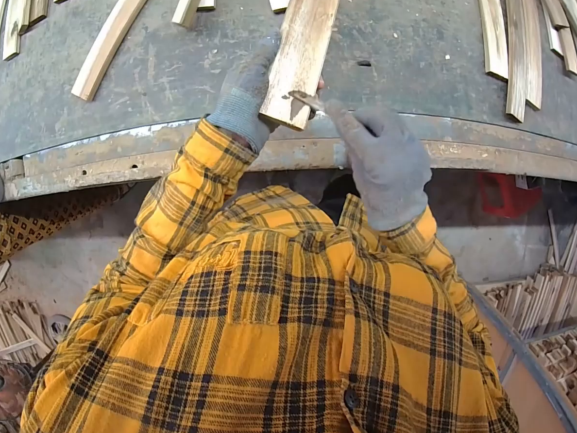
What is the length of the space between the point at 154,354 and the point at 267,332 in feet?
0.219

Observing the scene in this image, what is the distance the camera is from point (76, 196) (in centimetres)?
90.1

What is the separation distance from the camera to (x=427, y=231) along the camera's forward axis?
29.0 cm

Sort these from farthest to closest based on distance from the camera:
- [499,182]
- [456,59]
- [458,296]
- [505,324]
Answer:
[499,182] > [505,324] > [456,59] > [458,296]

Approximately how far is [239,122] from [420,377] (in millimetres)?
239

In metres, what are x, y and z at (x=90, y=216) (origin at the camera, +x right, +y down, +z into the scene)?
(-1.048, -0.011, 1.345)

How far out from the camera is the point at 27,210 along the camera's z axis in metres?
0.660

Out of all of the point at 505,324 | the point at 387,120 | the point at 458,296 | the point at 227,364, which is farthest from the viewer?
the point at 505,324

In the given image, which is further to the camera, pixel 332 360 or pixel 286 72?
pixel 286 72

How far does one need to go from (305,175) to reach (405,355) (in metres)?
1.173

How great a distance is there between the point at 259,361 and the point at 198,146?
7.51 inches

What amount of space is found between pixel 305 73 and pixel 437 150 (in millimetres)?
281

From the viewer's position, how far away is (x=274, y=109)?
0.265 meters

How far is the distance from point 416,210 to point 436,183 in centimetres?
118.4

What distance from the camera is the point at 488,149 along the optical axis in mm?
429

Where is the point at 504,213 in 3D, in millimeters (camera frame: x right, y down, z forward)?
(968, -33, 1072)

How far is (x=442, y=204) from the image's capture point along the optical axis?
4.276 feet

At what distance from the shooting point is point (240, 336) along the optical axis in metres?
0.153

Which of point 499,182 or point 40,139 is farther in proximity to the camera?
point 499,182

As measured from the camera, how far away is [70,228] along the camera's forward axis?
1.354m

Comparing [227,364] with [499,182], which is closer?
[227,364]

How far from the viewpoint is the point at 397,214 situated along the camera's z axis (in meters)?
0.271

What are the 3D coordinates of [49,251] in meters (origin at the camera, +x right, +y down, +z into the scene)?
(-1.420, 0.192, 1.366)
